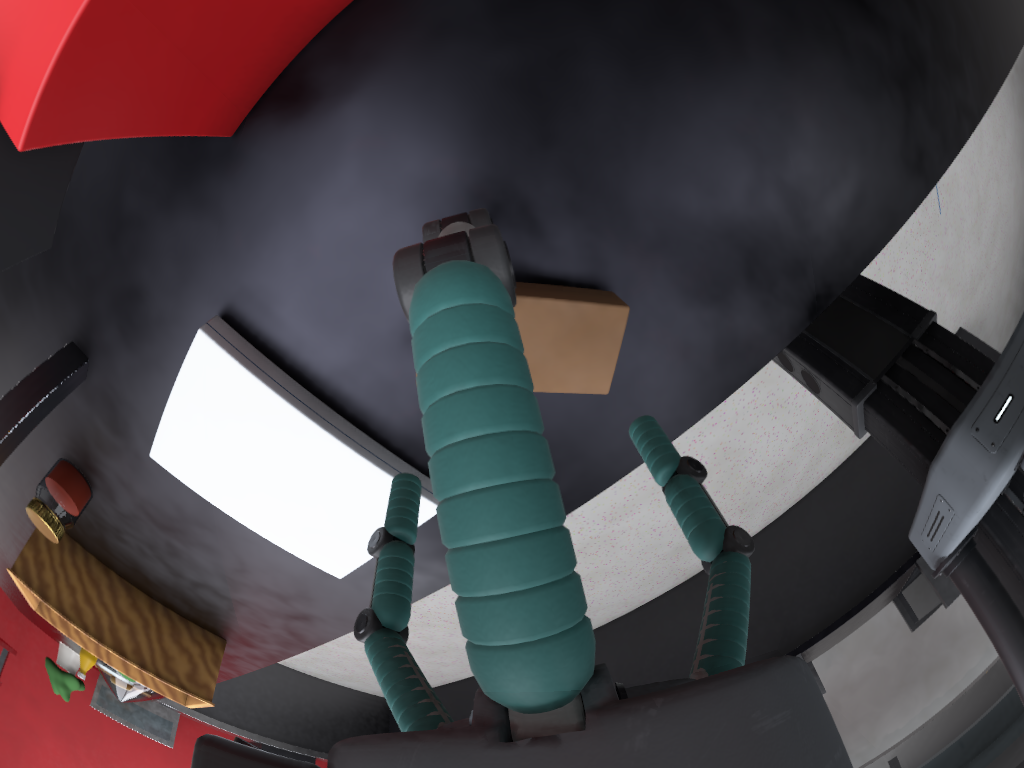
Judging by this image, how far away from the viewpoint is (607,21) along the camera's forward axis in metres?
0.15

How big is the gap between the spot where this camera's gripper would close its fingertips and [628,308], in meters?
0.09

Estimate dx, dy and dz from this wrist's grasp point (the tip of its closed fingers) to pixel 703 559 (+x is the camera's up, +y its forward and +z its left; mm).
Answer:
(-60, -50, -74)

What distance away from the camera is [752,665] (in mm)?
37

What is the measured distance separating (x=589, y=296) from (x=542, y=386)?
0.198ft

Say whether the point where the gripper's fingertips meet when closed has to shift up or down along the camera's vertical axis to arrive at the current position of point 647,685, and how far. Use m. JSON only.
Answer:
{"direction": "down", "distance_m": 0.044}

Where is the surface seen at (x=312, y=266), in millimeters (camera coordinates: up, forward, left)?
(71, 209, 121)

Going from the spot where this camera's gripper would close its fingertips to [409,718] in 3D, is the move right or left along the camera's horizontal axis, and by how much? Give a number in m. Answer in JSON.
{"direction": "left", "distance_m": 0.028}

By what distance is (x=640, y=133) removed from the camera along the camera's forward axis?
19.0 cm

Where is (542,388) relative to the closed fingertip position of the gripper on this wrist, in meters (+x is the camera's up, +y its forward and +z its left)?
(0.004, 0.061, -0.020)

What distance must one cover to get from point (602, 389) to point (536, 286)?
0.08 metres

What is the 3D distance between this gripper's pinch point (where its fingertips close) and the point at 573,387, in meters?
0.07

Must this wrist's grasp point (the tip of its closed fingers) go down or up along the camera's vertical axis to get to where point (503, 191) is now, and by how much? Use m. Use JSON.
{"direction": "up", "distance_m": 0.114}

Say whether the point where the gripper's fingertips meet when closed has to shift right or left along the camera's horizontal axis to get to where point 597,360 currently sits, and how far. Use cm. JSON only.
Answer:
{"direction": "right", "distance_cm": 5.3}

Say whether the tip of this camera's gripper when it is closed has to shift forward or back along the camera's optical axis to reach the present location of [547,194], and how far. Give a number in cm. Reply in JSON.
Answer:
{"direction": "forward", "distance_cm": 3.0}

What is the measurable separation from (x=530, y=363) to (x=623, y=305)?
64 millimetres

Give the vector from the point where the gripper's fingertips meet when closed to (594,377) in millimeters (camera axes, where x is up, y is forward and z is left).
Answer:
(10, 61, -52)

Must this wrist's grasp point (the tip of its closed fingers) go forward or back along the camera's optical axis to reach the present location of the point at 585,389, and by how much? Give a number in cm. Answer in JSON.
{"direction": "forward", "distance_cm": 6.5}

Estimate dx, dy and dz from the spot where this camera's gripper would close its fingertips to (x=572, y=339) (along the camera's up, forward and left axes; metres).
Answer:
(0.032, 0.046, -0.036)

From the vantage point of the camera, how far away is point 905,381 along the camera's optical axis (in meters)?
0.40
